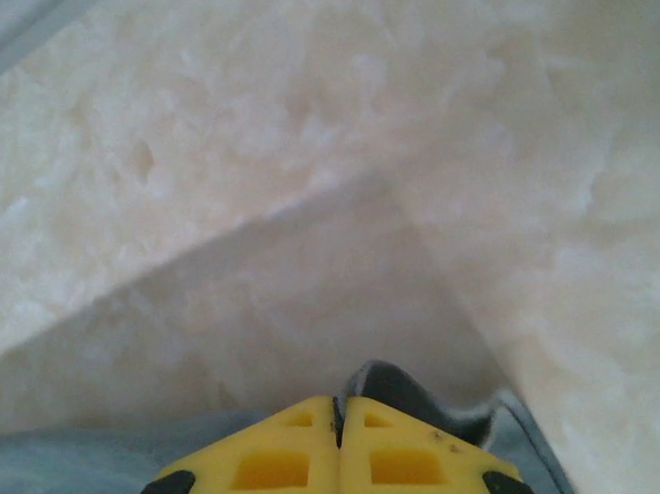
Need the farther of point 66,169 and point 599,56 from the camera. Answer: point 66,169
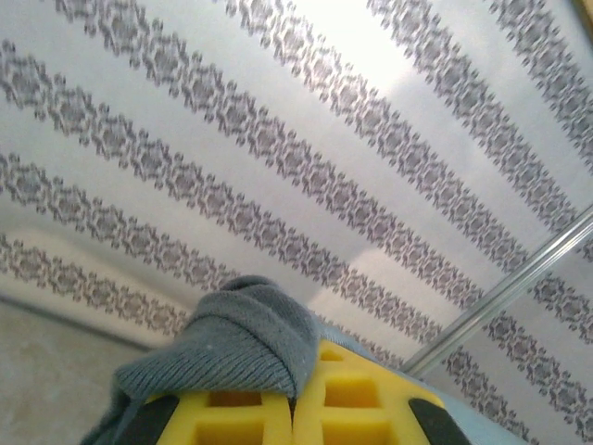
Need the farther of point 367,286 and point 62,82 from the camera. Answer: point 367,286
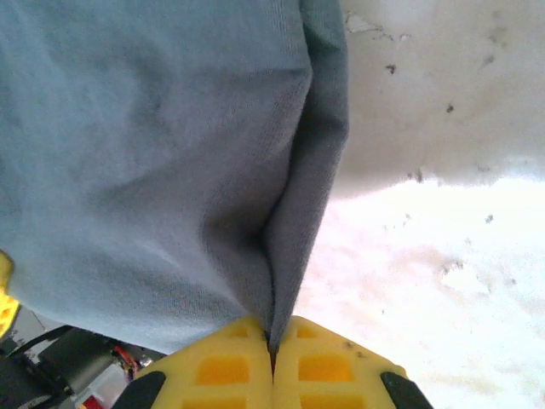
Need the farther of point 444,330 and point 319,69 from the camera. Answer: point 444,330
